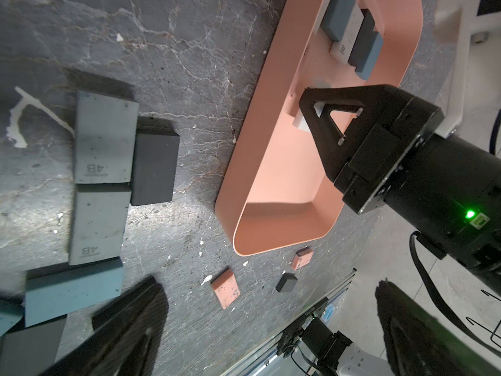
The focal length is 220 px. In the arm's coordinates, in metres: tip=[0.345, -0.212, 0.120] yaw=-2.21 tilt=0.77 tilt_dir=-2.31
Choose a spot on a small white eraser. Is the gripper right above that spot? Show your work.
Small white eraser: pixel (340, 47)
Where the gripper would land: (174, 193)
Offset right in the image ≈ 0.174 m
Offset up in the image ≈ 0.084 m
Image right, in the arm's axes = (cos(yaw), sin(yaw)) = (cos(-2.21), sin(-2.21)) = (-0.597, -0.803)
Image up, in the arm's axes = (-sin(yaw), cos(yaw)) = (0.803, -0.597)
Move = offset right × image right + offset up × image up = 0.174 × (-0.597, -0.803) + 0.084 × (0.803, -0.597) = (-0.036, -0.190) m
New position = tip + move = (0.345, -0.212) + (-0.036, -0.190) = (0.309, -0.402) m
Length of the move = √((-0.036)² + (-0.190)²) = 0.193 m
Lined up (within 0.02 m)? 0.193 ≥ 0.02, so no
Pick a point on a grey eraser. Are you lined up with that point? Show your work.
Grey eraser: pixel (105, 126)
Where the gripper would land: (174, 193)
Offset right in the image ≈ -0.026 m
Offset up in the image ≈ 0.057 m
Image right, in the arm's axes = (cos(yaw), sin(yaw)) = (cos(-2.21), sin(-2.21)) = (-0.597, -0.803)
Image up, in the arm's axes = (-sin(yaw), cos(yaw)) = (0.803, -0.597)
Move = offset right × image right + offset up × image up = -0.026 × (-0.597, -0.803) + 0.057 × (0.803, -0.597) = (0.061, -0.013) m
New position = tip + move = (0.345, -0.212) + (0.061, -0.013) = (0.406, -0.225) m
Length of the move = √(0.061² + (-0.013)²) = 0.062 m
Lined up (within 0.02 m)? 0.062 ≥ 0.02, so no
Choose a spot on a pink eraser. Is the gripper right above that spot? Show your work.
Pink eraser: pixel (225, 286)
Where the gripper would land: (174, 193)
Offset right in the image ≈ 0.023 m
Offset up in the image ≈ -0.124 m
Image right, in the arm's axes = (cos(yaw), sin(yaw)) = (cos(-2.21), sin(-2.21)) = (-0.597, -0.803)
Image up, in the arm's axes = (-sin(yaw), cos(yaw)) = (0.803, -0.597)
Move = offset right × image right + offset up × image up = 0.023 × (-0.597, -0.803) + (-0.124) × (0.803, -0.597) = (-0.113, 0.056) m
New position = tip + move = (0.345, -0.212) + (-0.113, 0.056) = (0.232, -0.156) m
Length of the move = √((-0.113)² + 0.056²) = 0.126 m
Lined up (within 0.02 m)? 0.126 ≥ 0.02, so no
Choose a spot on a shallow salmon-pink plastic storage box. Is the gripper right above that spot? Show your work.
Shallow salmon-pink plastic storage box: pixel (278, 202)
Where the gripper would land: (174, 193)
Offset right in the image ≈ 0.109 m
Offset up in the image ≈ -0.064 m
Image right, in the arm's axes = (cos(yaw), sin(yaw)) = (cos(-2.21), sin(-2.21)) = (-0.597, -0.803)
Image up, in the arm's axes = (-sin(yaw), cos(yaw)) = (0.803, -0.597)
Move = offset right × image right + offset up × image up = 0.109 × (-0.597, -0.803) + (-0.064) × (0.803, -0.597) = (-0.116, -0.049) m
New position = tip + move = (0.345, -0.212) + (-0.116, -0.049) = (0.229, -0.261) m
Length of the move = √((-0.116)² + (-0.049)²) = 0.126 m
Lined up (within 0.02 m)? 0.126 ≥ 0.02, so no
